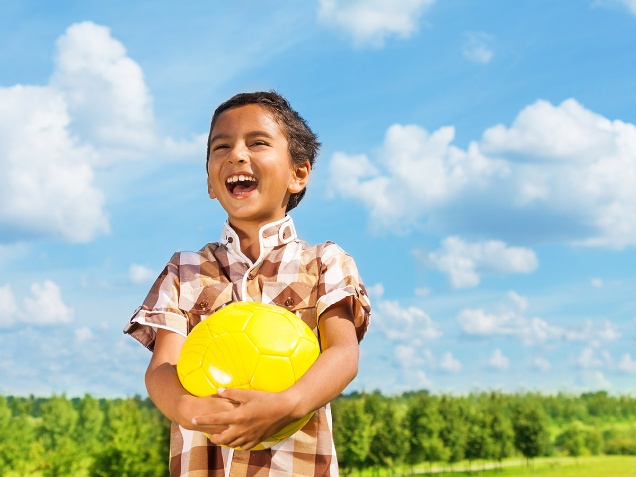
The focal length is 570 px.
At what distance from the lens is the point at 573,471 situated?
25.3 metres

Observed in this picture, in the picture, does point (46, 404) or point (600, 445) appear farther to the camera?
point (600, 445)

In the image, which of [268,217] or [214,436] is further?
[268,217]

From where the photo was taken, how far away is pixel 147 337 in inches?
113

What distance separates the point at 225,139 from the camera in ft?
9.98

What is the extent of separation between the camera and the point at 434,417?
76.8 ft

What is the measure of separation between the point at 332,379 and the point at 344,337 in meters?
0.26

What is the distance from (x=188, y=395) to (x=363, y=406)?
2148cm

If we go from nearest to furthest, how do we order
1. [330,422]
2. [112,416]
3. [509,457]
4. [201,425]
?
[201,425] < [330,422] < [112,416] < [509,457]

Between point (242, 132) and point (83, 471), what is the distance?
20.8 meters

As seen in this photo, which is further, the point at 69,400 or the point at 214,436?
the point at 69,400

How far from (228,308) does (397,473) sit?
22.7m

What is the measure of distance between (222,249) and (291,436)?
3.51ft

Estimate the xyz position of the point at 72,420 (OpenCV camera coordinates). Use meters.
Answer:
(-8.92, 6.59, 20.86)

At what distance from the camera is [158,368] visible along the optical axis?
261 cm

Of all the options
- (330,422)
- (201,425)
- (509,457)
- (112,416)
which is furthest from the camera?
(509,457)

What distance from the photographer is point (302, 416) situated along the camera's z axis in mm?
2268

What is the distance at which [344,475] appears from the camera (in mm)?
22094

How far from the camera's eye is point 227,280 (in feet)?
9.90

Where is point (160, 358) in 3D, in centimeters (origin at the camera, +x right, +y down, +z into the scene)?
(-73, 56, 268)

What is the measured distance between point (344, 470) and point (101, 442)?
9.04 m

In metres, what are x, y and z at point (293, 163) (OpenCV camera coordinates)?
(-0.14, -0.42, 3.24)

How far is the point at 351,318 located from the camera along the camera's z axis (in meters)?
2.76
